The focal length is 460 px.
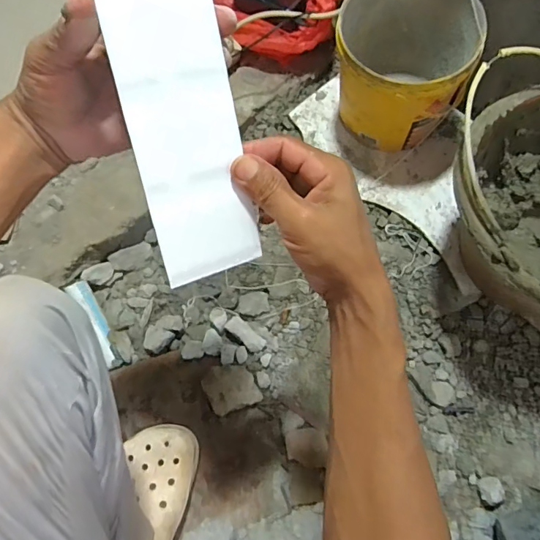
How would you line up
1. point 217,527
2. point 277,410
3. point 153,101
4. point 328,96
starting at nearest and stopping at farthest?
point 153,101
point 217,527
point 277,410
point 328,96

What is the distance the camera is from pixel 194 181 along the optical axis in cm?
30.5

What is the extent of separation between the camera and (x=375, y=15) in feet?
2.170

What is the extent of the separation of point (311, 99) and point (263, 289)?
34.4cm

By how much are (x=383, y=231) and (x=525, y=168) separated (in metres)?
0.212

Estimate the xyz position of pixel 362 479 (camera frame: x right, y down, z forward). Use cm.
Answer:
(6.2, 13.7, 31.8)

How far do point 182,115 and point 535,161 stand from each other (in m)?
0.517

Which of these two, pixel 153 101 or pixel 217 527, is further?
pixel 217 527

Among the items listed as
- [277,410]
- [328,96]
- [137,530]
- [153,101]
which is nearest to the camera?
[153,101]

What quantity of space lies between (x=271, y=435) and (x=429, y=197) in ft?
1.381

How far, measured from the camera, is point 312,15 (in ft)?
2.293

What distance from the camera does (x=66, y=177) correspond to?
75.6 centimetres

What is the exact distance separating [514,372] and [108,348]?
569mm

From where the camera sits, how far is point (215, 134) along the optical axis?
301 millimetres

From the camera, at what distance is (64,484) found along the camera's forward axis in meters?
0.325

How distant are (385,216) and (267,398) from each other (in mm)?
324

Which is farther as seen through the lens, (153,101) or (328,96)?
(328,96)

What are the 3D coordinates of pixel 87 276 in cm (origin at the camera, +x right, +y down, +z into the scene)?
(-27.0, 0.6, 70.3)

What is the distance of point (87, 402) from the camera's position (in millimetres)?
332

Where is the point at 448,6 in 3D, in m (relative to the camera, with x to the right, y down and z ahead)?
(0.260, -0.386, 0.638)

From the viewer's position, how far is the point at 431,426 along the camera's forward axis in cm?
64.7

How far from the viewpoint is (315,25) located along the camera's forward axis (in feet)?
2.403

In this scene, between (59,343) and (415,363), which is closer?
(59,343)
